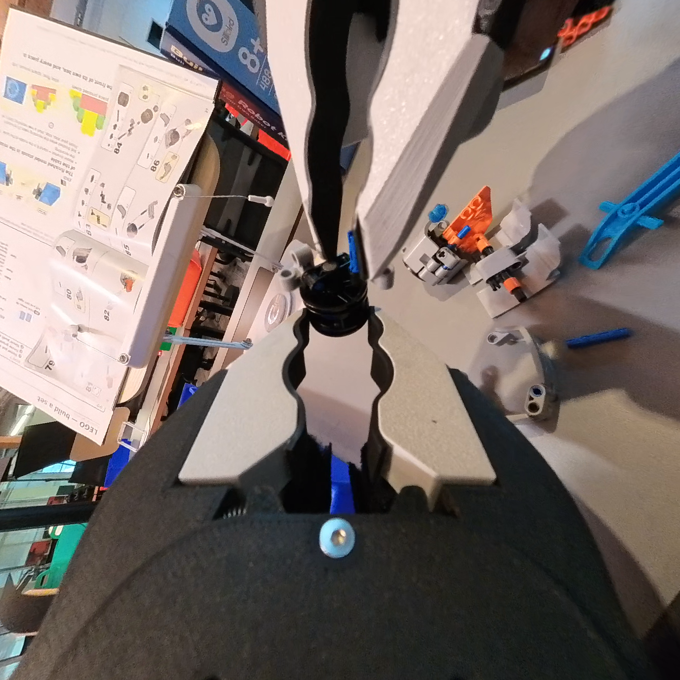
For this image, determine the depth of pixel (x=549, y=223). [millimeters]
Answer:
Around 178 millimeters
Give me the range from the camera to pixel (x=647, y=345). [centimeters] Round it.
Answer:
Around 13 centimeters
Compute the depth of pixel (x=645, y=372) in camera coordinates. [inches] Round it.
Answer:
Around 5 inches
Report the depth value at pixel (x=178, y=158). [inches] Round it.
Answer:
Around 11 inches
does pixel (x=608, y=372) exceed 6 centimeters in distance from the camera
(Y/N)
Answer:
Y
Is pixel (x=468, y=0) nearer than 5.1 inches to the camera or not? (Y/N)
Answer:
Y
